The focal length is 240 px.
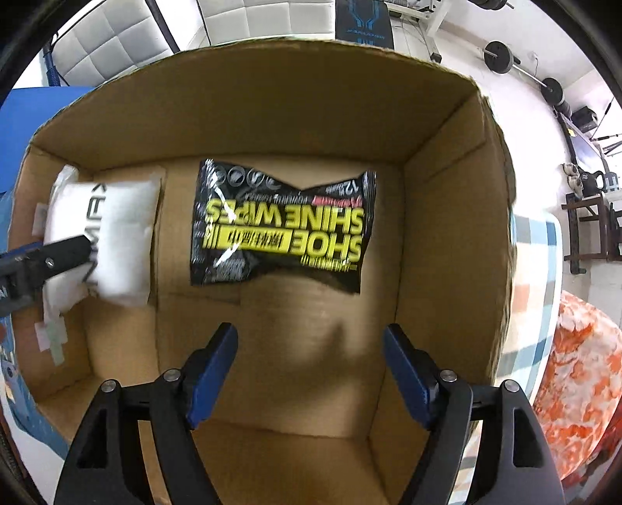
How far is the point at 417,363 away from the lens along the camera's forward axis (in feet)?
0.255

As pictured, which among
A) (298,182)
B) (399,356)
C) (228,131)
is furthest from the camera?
(298,182)

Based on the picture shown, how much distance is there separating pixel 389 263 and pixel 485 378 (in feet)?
0.370

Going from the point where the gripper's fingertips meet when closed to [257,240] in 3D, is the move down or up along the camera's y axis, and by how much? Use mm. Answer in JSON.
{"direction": "up", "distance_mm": 51}

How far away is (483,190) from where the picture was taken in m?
0.081

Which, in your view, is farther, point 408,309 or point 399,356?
point 408,309

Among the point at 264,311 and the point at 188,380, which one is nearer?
the point at 188,380

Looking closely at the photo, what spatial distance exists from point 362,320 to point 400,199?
3.82 inches

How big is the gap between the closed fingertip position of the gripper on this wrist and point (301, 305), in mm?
46

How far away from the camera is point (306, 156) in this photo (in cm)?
17.1

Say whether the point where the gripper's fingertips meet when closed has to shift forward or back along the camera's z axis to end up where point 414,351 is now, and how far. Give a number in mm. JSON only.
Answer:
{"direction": "back", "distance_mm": 44}

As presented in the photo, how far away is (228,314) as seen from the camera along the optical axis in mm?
176

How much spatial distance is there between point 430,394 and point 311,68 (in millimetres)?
140

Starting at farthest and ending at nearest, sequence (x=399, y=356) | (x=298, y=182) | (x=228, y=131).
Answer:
(x=298, y=182) > (x=228, y=131) > (x=399, y=356)

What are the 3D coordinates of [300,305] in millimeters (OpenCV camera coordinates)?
(-6, 31, 175)

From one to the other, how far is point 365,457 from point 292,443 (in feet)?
0.209

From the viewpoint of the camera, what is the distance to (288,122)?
130 millimetres

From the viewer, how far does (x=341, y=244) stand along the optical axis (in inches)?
5.73

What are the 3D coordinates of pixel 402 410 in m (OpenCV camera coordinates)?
(0.064, 0.099, 0.132)

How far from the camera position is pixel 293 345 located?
0.573 ft

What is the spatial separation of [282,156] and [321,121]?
53 millimetres

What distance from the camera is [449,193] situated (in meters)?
0.110

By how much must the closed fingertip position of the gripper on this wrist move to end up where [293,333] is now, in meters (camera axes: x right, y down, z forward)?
(-0.013, 0.015, 0.046)

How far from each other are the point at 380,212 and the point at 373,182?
0.030 metres

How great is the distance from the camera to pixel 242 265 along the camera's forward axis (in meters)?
0.149

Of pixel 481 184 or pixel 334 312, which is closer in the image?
pixel 481 184

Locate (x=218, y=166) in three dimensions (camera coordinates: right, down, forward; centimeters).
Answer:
(-6.0, -6.5, 14.2)
